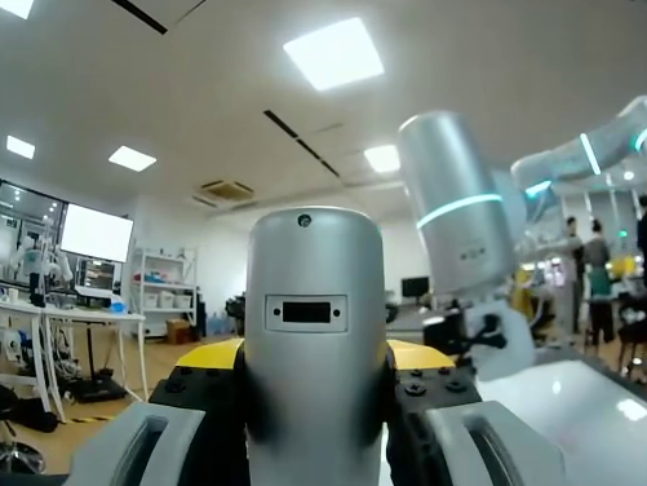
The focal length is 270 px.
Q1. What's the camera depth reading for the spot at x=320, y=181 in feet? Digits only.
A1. 13.4

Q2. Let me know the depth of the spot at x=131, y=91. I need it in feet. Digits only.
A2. 5.8

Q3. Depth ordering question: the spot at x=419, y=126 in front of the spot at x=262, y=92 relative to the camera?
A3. Yes.

